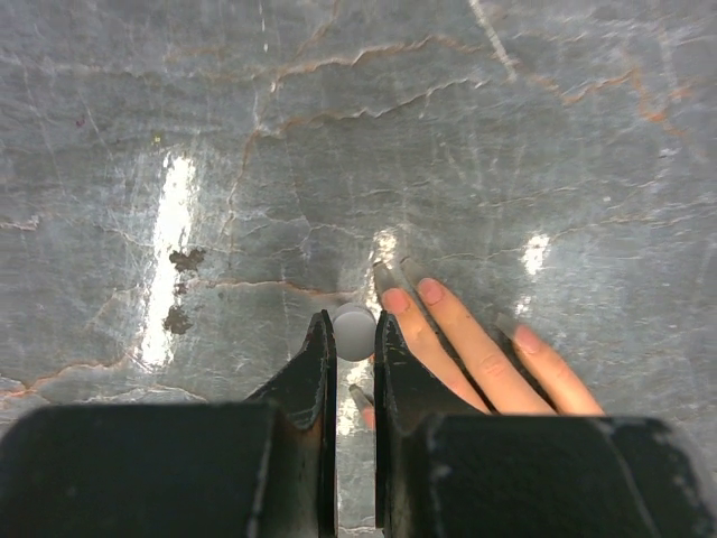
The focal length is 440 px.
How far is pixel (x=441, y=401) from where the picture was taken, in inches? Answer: 3.1 inches, roughly.
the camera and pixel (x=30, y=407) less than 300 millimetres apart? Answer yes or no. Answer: yes
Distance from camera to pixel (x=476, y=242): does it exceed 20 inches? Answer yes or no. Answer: no
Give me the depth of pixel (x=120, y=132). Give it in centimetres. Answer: The depth is 15.9 centimetres.
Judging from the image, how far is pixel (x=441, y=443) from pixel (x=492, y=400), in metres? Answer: About 0.171 metres, straight-line.
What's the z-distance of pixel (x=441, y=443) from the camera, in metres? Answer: I'd estimate 0.037 metres.
